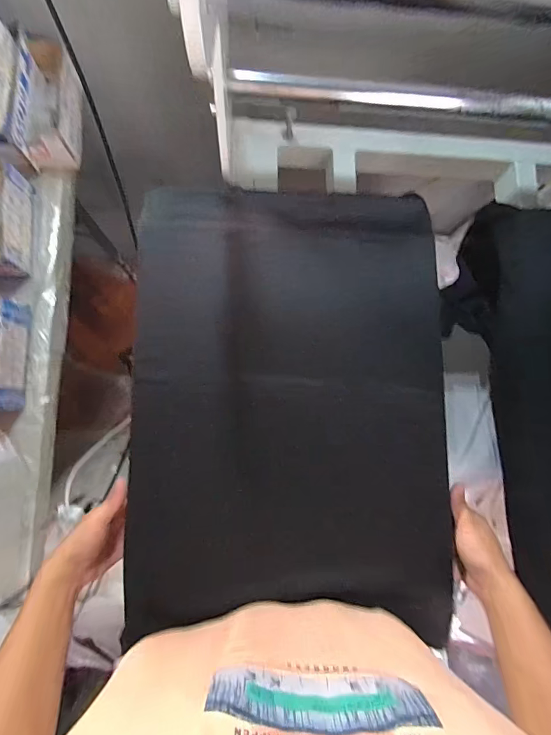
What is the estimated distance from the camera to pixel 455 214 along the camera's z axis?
1028 mm

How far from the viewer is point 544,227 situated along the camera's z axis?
545 mm

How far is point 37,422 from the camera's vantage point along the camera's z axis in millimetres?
559

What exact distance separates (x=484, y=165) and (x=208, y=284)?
0.886 metres

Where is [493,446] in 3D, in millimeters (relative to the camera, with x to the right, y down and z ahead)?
(342, 125, 571)

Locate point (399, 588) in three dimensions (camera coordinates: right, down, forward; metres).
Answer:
(0.152, 0.271, 0.446)

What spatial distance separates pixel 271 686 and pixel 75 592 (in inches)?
11.39

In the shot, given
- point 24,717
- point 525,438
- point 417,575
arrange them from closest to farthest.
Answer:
point 24,717 → point 417,575 → point 525,438

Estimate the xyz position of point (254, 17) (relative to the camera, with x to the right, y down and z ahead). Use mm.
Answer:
(-33, -533, 554)

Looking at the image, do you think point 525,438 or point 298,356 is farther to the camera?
point 525,438

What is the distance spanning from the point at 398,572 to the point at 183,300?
433 millimetres

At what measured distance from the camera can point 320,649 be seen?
12.04 inches

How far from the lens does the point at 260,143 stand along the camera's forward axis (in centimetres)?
63.4

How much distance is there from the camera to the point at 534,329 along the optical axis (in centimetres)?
57.2

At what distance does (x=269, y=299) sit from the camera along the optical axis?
48.0 centimetres

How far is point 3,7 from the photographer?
1.693ft

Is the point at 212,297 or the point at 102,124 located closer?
the point at 212,297

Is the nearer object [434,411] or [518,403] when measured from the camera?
[434,411]

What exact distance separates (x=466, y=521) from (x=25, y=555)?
626 mm

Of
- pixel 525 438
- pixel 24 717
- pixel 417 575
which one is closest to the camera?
pixel 24 717

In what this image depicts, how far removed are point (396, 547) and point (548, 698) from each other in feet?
0.592

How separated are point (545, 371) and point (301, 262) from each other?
418mm

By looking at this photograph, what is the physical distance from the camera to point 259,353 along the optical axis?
0.482m
